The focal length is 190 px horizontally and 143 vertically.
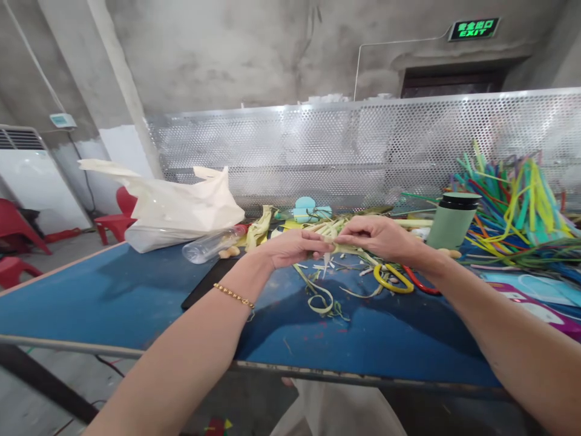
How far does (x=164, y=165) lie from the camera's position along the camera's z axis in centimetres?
73.5

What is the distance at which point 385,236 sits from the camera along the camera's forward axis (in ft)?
0.825

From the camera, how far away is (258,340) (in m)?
0.240

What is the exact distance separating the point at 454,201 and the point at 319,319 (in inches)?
17.28

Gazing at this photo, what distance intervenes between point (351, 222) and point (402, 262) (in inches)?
3.94

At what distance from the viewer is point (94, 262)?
47.0 centimetres

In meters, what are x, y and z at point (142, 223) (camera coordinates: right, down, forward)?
(-0.378, 0.019, 0.477)

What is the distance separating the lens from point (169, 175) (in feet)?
2.484

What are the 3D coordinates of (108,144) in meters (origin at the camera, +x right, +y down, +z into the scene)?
(-2.103, -1.121, 2.171)

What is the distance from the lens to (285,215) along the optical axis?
0.768 meters

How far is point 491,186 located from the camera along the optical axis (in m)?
0.604

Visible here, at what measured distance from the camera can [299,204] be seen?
0.742 meters

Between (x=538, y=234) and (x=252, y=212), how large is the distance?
0.854 meters

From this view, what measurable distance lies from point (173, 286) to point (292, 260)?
251 millimetres

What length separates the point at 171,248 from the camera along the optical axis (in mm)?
538

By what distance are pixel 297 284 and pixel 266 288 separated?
0.060 metres

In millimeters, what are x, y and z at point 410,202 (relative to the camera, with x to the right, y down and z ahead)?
(581, -102, 919)
